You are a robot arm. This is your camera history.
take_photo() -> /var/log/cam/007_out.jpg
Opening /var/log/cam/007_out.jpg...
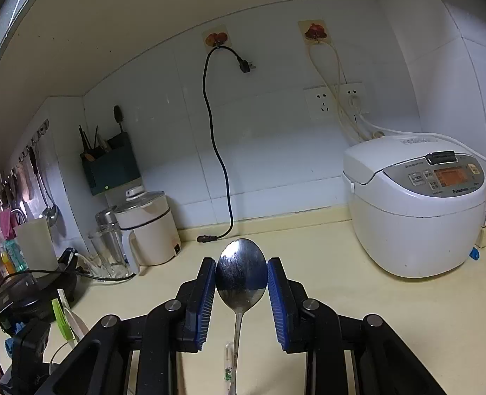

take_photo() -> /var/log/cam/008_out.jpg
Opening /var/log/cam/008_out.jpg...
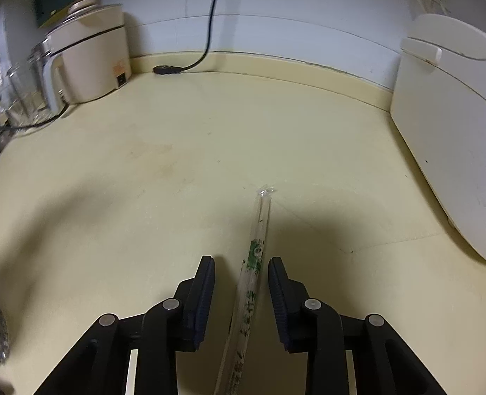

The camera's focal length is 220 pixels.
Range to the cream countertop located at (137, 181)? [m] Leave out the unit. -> 0.18
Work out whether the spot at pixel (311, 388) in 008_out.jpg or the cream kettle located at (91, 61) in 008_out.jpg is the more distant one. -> cream kettle located at (91, 61) in 008_out.jpg
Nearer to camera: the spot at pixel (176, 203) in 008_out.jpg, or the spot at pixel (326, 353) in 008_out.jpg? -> spot at pixel (326, 353) in 008_out.jpg
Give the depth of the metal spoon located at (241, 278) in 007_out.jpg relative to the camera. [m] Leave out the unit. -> 0.11
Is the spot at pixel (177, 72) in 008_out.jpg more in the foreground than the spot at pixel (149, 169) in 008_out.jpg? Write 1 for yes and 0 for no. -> 0
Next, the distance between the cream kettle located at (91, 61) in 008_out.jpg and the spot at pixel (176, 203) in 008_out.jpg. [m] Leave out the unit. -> 0.35
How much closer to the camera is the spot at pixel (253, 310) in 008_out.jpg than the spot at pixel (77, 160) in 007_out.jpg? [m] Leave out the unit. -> 0.50
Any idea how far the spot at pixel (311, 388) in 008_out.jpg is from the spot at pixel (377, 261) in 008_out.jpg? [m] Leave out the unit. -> 0.12
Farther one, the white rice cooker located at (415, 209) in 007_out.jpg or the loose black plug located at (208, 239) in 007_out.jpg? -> loose black plug
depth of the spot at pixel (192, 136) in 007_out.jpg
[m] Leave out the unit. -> 0.60
